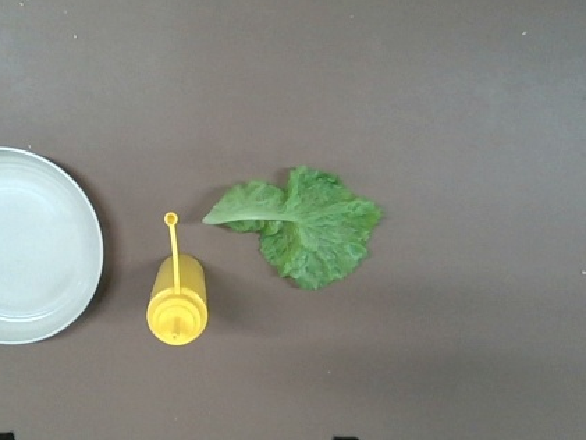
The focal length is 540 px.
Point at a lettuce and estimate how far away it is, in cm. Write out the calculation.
Pixel: (308, 224)
Opposite edges: (246, 182), (360, 262)
Apparent size = sqrt((360 - 246)^2 + (262 - 182)^2) = 139 px
True size: about 14.2 cm
Depth = focal length * true size / apparent size = 540 * 14.2 / 139 = 55.2 cm
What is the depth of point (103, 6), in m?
0.511
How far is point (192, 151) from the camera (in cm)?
53.7
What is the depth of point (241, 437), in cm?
59.5
